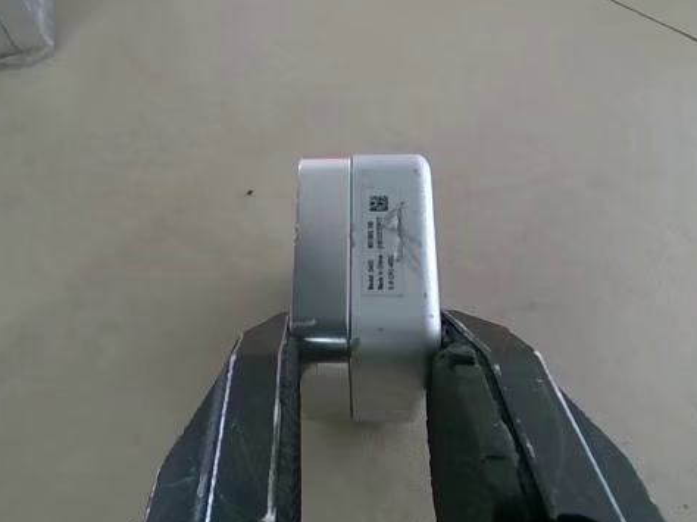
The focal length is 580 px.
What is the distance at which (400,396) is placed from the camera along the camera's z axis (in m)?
0.094

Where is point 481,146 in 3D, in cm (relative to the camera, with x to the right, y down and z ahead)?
(3.4, -2.9, 15.2)

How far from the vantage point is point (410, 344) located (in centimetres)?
8.5

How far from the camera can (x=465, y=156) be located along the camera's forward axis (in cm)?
15.0

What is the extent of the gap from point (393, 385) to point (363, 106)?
9.2cm

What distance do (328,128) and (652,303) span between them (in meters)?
0.088

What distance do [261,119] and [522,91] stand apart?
2.82 inches

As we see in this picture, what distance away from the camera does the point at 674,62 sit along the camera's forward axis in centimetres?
17.2

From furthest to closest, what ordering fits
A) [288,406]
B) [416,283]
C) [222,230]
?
[222,230] > [416,283] > [288,406]

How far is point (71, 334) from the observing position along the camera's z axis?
0.125 metres

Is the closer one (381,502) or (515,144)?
(381,502)

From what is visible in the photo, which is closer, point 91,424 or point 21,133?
point 91,424

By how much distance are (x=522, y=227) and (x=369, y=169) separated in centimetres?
5.1

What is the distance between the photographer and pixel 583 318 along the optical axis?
0.126 meters

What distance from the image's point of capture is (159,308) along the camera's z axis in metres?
0.128

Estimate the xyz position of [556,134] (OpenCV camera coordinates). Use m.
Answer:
(0.053, -0.032, 0.155)

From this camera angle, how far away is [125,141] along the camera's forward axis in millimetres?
156

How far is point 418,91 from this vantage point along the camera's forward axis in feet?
0.537

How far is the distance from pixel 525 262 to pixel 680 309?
0.033 metres

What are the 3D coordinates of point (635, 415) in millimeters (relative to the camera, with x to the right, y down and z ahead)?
(55, 30, 114)

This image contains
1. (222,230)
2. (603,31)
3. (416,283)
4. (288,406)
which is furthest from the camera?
(603,31)

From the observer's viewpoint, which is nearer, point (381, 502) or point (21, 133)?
point (381, 502)
